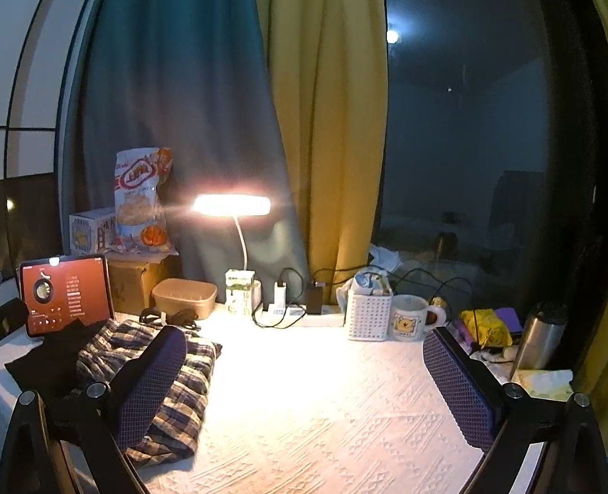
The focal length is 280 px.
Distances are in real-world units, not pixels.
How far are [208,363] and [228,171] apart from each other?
0.418 m

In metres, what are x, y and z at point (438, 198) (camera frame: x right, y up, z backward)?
(0.392, 0.141, -0.757)

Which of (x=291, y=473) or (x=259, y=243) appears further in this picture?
(x=259, y=243)

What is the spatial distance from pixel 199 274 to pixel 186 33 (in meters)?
0.670

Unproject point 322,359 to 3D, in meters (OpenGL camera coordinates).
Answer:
(0.039, -0.230, -0.548)

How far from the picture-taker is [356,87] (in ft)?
1.657

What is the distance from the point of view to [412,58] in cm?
67.7

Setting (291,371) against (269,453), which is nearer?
(269,453)

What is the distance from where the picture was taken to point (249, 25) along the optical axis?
1.465ft

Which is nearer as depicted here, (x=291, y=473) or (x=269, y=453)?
(x=291, y=473)

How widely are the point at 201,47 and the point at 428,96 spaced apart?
647 millimetres

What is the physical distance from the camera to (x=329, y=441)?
0.344m

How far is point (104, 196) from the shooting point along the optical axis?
28.19 inches

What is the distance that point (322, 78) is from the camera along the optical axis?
21.25 inches

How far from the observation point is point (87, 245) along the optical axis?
1.991 ft

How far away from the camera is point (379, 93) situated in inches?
19.69

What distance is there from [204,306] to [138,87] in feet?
2.153
